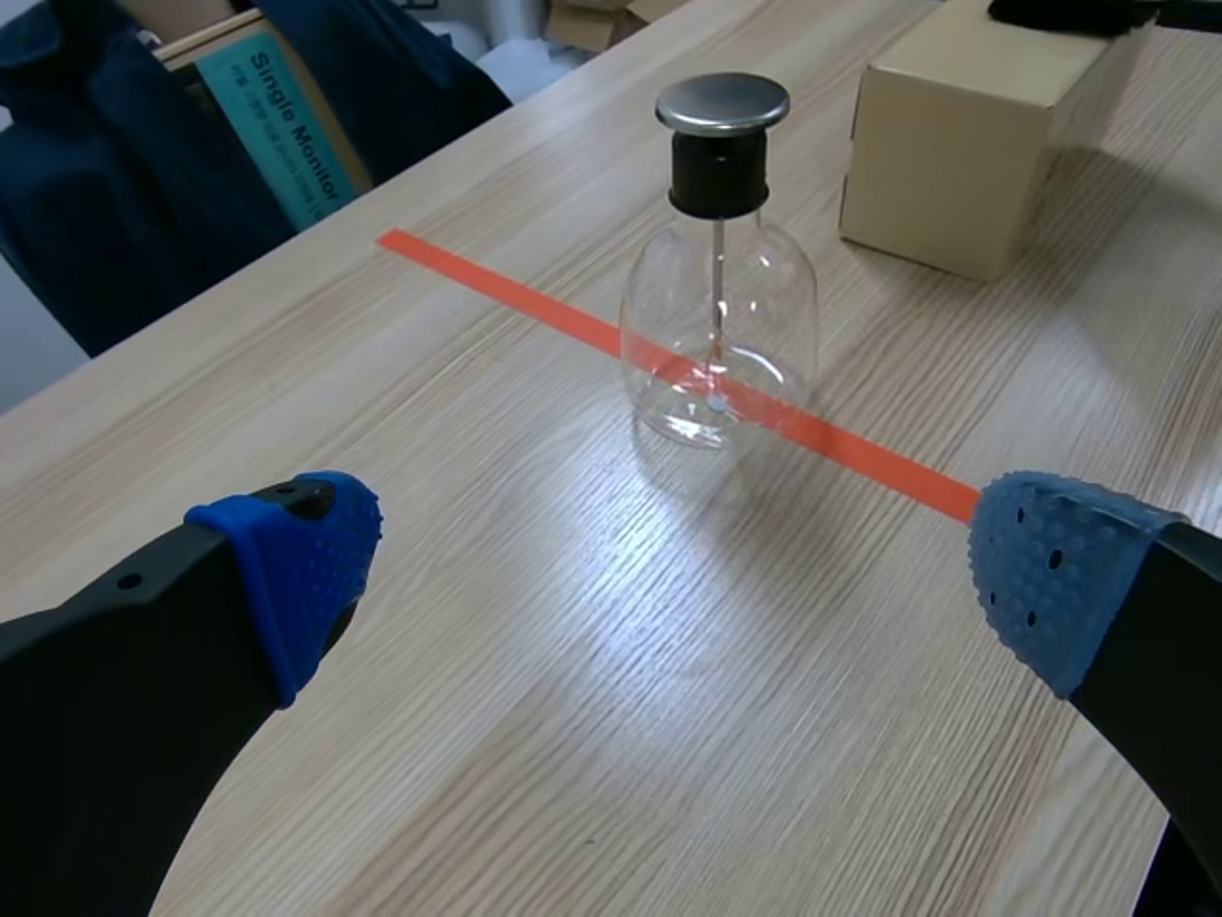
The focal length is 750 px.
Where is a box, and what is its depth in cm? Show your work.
Pixel: (974, 104)
Edges: (859, 92), (1062, 156)
Size in the image = √((1062 - 859)² + (156 - 92)²) = 213 px
Physical size ≈ 11.0 cm
Depth = focal length · physical size / size in the image = 750 · 11.0 / 213 = 38.7 cm
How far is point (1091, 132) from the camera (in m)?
0.445
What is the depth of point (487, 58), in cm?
228.2
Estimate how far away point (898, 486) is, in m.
0.341
